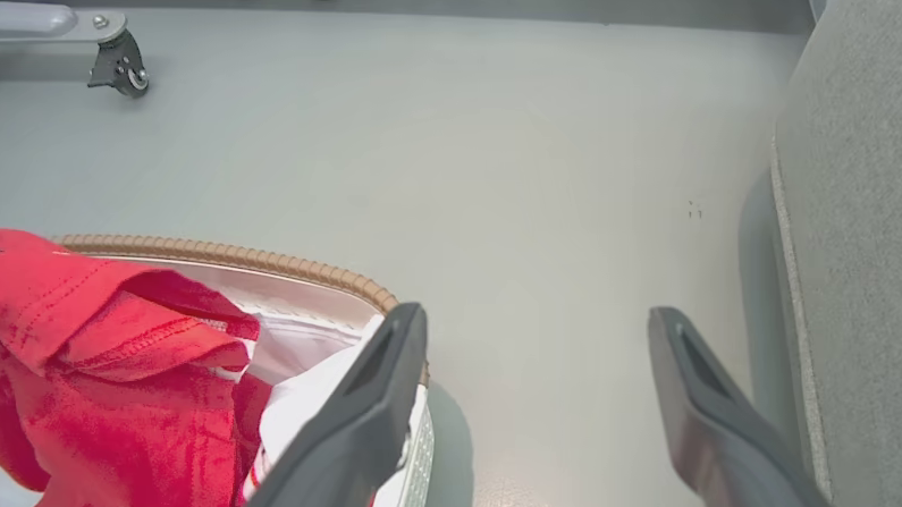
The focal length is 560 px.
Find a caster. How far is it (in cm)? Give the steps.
Position in the image: (119, 70)
Edges: (116, 91), (131, 35)
Apparent span = sqrt((131 - 116)**2 + (91 - 35)**2) = 58 px
Physical span ~ 6.3 cm
Depth = focal length * physical span / apparent span = 560 * 6.3 / 58 = 60.8 cm
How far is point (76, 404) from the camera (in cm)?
22.7
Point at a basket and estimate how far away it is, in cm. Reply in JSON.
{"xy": [229, 269], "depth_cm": 32.1}
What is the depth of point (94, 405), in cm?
23.1
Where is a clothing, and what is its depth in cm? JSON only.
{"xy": [93, 348], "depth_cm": 21.1}
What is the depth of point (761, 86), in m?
0.577
